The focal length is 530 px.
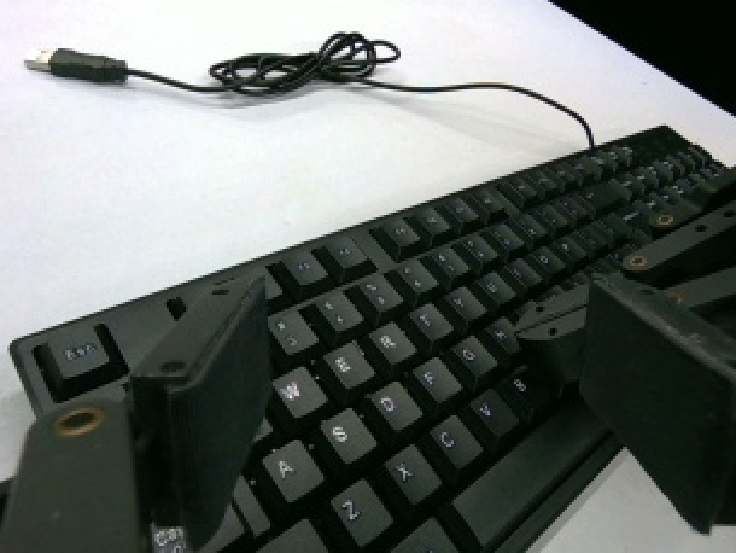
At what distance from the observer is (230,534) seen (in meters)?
0.129

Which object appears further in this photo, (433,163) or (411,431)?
(433,163)

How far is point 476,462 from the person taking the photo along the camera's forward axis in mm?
161

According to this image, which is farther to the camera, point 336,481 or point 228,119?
point 228,119

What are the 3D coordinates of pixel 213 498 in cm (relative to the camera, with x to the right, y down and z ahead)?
(-2.2, 3.2, 7.7)

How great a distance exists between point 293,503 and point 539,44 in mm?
485

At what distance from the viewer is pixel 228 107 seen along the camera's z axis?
11.37 inches

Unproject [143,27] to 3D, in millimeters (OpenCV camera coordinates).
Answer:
(-138, -153, 324)

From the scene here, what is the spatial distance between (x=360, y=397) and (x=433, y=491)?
0.118 feet

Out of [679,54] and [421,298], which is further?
[679,54]

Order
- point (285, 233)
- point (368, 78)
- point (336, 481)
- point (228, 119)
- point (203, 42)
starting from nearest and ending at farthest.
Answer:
1. point (336, 481)
2. point (285, 233)
3. point (228, 119)
4. point (203, 42)
5. point (368, 78)

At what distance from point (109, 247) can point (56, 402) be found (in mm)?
77

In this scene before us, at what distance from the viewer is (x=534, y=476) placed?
16.2cm

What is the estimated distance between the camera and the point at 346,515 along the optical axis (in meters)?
0.138

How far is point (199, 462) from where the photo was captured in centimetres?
7.1

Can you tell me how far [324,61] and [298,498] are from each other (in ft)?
0.879

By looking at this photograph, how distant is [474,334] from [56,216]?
0.169m

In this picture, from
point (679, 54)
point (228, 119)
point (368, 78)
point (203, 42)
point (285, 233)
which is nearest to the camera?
point (285, 233)

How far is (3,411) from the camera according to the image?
15.4cm

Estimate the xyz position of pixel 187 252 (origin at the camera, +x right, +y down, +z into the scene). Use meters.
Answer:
(-0.072, -0.010, 0.212)

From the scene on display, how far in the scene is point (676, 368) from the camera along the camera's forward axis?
0.248ft

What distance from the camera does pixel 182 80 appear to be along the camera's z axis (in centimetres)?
29.6

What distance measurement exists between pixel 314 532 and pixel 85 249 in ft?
0.448
